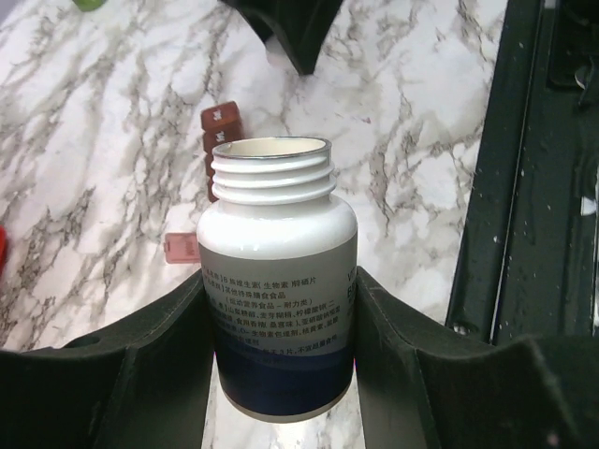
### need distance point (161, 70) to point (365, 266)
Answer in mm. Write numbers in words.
three hundred fifty-four millimetres

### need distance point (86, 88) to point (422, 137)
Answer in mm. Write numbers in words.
four hundred twenty millimetres

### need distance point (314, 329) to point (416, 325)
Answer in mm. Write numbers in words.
twenty-nine millimetres

